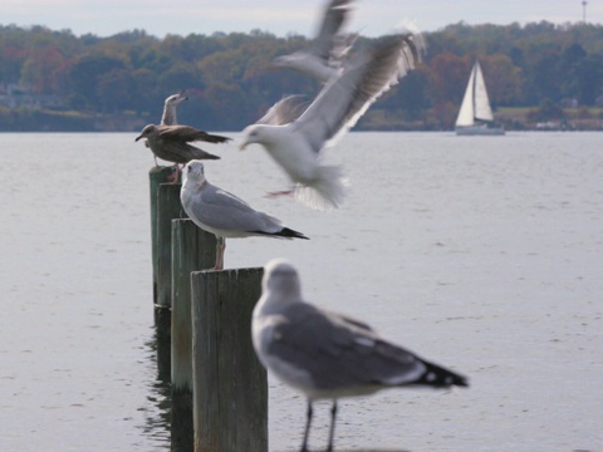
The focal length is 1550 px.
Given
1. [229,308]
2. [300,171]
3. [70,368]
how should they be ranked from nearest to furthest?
[229,308] → [300,171] → [70,368]

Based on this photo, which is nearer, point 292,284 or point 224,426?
point 292,284

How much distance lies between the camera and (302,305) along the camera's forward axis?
6818mm

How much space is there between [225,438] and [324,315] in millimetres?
2600

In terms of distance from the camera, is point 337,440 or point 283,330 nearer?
point 283,330

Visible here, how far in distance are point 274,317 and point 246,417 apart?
2.44 meters

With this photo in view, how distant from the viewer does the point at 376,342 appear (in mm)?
6551

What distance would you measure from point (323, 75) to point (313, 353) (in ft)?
23.1

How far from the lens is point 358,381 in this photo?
6562 mm

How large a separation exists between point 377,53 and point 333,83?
452 millimetres

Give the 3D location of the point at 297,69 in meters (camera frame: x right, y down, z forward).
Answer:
(-0.04, -1.36, 13.46)

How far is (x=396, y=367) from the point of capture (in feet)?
21.1

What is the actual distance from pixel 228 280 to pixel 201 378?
25.0 inches

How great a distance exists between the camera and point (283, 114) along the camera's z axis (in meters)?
13.6

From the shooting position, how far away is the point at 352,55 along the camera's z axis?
1341 cm

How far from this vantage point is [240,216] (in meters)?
10.9

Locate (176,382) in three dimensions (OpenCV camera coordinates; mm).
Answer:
(-1063, 1330, 13128)

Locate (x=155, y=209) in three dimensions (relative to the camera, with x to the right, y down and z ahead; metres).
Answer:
(-1.59, -0.18, 16.75)

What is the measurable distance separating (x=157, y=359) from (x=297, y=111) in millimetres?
4831

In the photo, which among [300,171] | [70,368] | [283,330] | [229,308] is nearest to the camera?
[283,330]

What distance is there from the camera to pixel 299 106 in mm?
13808

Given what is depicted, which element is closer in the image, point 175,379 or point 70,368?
point 175,379

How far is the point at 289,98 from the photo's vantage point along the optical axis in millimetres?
13931
